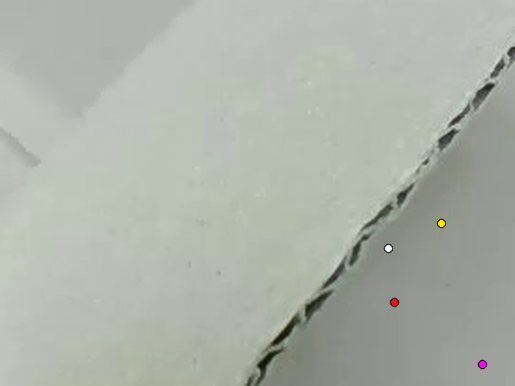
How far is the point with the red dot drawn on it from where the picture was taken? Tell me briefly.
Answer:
It's about 251 millimetres away.
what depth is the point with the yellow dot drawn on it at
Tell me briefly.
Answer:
I'd estimate 261 millimetres.
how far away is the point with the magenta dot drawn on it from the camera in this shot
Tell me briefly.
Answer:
About 244 millimetres from the camera.
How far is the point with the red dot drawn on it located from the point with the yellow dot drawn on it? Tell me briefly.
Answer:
I get 37 millimetres.
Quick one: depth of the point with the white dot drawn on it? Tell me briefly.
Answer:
258 millimetres.
